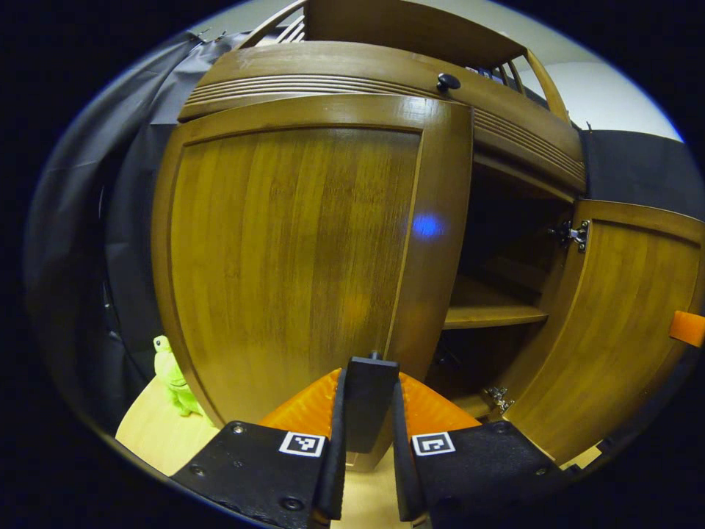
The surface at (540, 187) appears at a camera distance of 22.0 cm.
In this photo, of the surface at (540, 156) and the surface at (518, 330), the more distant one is the surface at (518, 330).
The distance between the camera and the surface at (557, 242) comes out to 27.0 cm.
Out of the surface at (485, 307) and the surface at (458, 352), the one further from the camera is the surface at (458, 352).
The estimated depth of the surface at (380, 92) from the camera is 16.6 cm.
